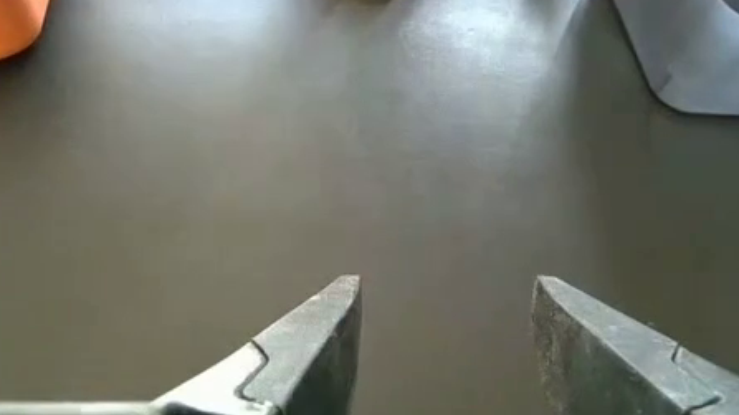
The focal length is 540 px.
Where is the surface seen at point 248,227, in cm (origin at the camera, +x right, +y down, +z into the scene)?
(-6.0, 1.0, 27.5)

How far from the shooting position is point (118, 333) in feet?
0.80

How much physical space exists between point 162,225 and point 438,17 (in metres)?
0.23

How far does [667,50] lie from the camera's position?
33.4cm

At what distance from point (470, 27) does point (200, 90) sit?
0.19 m

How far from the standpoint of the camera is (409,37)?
14.26 inches

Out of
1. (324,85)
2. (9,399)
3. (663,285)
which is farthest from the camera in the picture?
(324,85)

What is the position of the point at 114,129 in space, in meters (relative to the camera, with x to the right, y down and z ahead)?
(-0.138, -0.042, 0.299)

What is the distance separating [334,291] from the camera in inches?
3.87

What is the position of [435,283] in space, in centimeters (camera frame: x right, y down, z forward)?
(3.4, 3.8, 26.8)

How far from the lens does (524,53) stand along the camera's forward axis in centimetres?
36.6

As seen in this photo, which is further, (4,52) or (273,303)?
(4,52)

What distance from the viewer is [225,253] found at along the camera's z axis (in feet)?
0.88

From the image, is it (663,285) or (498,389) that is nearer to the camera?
(498,389)

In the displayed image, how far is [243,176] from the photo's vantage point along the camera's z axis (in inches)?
11.48

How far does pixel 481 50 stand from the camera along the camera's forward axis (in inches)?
14.26

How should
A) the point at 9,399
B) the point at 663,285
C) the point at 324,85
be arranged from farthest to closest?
1. the point at 324,85
2. the point at 663,285
3. the point at 9,399

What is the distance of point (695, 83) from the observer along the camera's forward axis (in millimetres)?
325

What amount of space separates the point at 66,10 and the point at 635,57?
0.38 meters

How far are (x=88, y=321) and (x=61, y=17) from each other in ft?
0.67

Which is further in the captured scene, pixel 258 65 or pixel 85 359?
pixel 258 65
